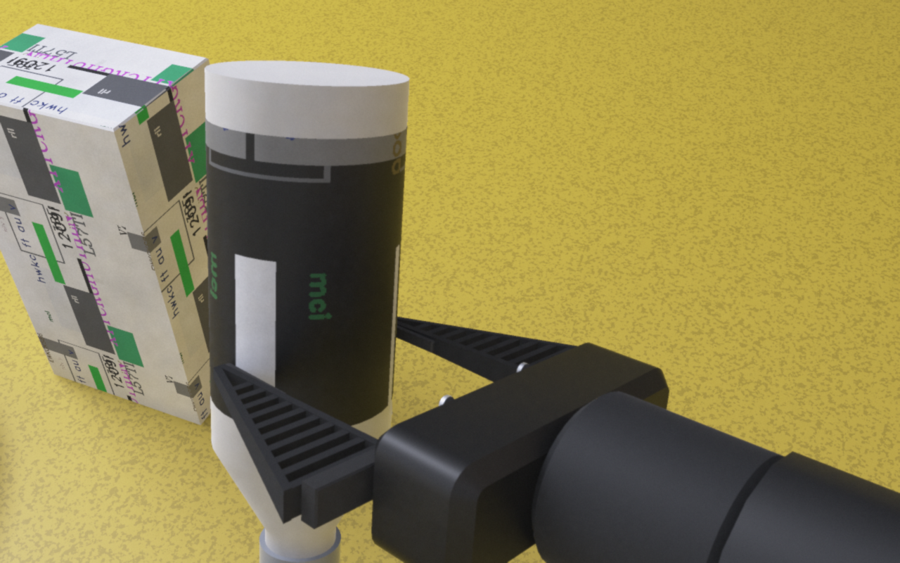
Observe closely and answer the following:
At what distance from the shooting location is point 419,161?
2.092 ft

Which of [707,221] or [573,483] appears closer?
[573,483]

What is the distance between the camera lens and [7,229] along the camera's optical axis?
418 millimetres

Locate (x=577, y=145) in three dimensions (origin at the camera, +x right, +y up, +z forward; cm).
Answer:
(9.1, 9.7, 65.0)

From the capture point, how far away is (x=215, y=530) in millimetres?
413

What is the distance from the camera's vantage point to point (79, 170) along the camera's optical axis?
370mm

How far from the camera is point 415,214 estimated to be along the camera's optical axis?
59.0 centimetres

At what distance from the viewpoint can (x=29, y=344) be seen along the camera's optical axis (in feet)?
1.659

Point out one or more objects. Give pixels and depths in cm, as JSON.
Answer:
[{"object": "box", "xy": [109, 212], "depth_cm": 38.0}]

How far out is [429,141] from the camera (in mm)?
657

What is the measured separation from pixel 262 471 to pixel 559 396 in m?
0.081

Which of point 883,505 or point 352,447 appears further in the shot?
point 352,447

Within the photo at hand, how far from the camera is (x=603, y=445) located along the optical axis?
218mm

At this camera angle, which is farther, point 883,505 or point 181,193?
point 181,193

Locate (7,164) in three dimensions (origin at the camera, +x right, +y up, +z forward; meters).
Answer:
(-0.187, 0.050, 0.387)

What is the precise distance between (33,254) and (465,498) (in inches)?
11.69

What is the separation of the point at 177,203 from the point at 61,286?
0.081m

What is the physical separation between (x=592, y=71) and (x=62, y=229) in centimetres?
46.0
